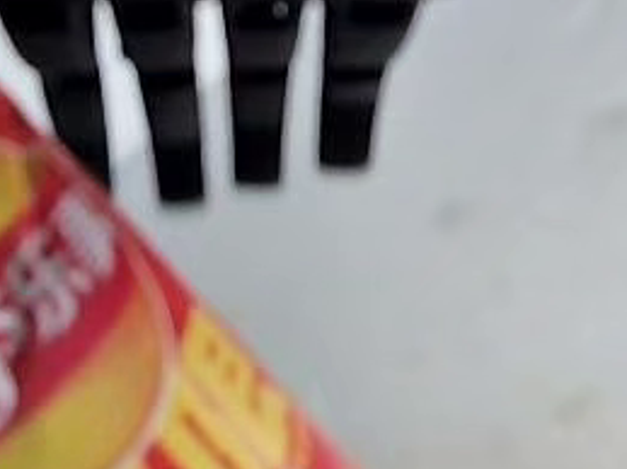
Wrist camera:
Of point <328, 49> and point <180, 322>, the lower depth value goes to point <180, 322>.
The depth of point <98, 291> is 84 millimeters.
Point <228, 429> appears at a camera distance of 95 millimeters.
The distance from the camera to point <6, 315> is 78 millimeters.
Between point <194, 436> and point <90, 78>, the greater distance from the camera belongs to point <90, 78>.
